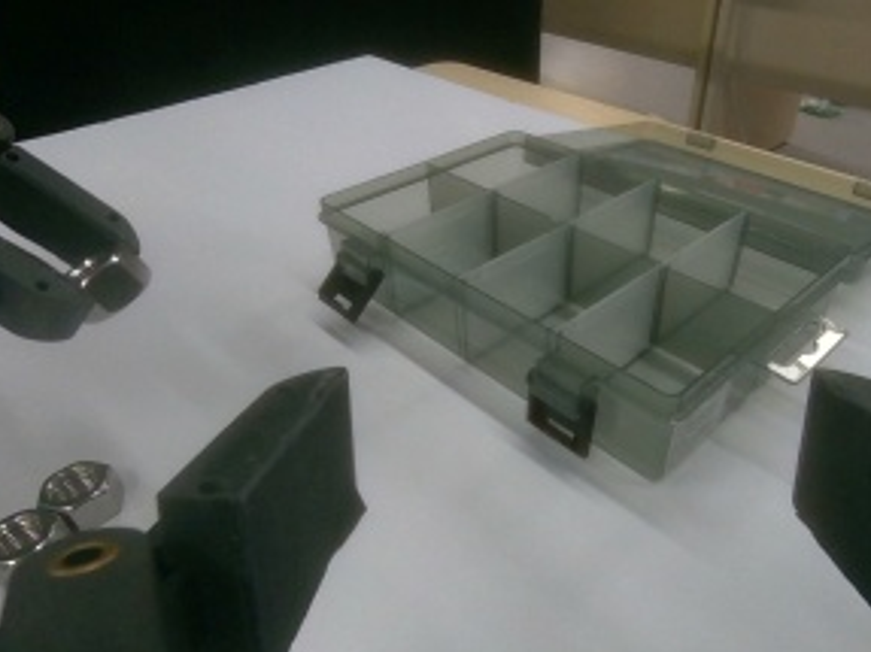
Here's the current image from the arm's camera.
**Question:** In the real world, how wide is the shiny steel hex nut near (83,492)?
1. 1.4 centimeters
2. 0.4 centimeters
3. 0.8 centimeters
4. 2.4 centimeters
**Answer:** 4

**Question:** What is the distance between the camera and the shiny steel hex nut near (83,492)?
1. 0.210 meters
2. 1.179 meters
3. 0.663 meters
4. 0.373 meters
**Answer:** 1

